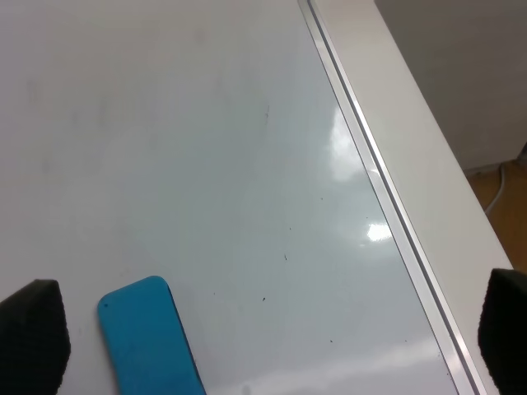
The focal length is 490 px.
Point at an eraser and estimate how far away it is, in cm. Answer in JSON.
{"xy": [149, 336], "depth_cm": 34.2}
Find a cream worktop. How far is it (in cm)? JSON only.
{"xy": [420, 140], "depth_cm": 43.5}
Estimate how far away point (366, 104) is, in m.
0.463
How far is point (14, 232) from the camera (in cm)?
40.4
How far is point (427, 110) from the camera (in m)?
0.455
